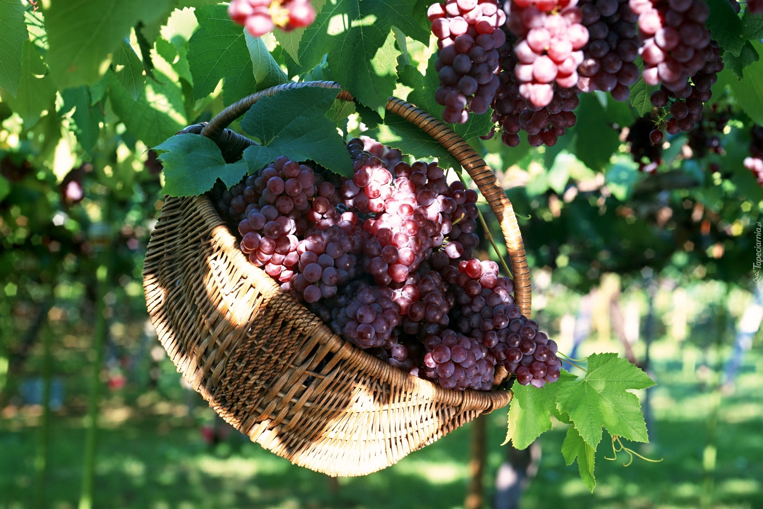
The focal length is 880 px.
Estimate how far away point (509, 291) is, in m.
0.81
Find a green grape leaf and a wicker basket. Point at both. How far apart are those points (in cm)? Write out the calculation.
Green grape leaf: pixel (297, 130), depth ≈ 78.3 cm
Wicker basket: pixel (290, 341), depth ≈ 71.6 cm
Gap in the image plane ≈ 18.2 cm
Depth gap = 78.3 − 71.6 = 6.7 cm
Distance = √(gap in the image plane² + depth gap²) = √(18.2² + 6.7²) = 19.4 cm
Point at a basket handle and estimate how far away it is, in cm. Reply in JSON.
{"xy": [438, 136], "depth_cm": 76.1}
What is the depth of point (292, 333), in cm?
71.7
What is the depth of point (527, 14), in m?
0.59
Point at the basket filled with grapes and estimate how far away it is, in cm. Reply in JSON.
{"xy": [343, 298], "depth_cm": 75.3}
